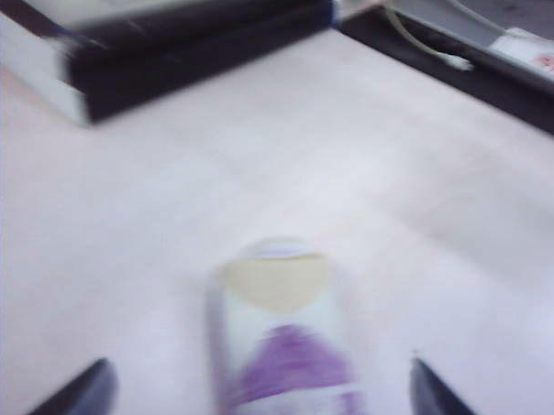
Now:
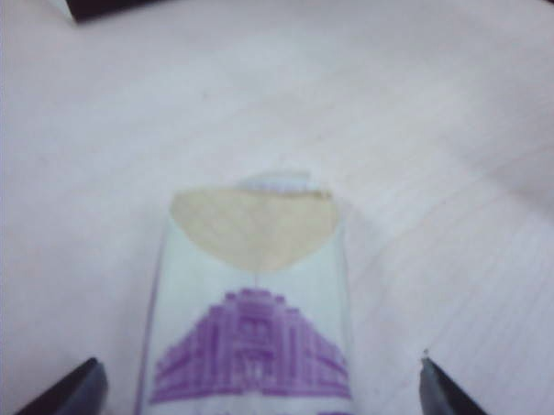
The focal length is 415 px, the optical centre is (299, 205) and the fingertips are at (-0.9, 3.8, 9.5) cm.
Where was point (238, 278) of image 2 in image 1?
[274, 317]
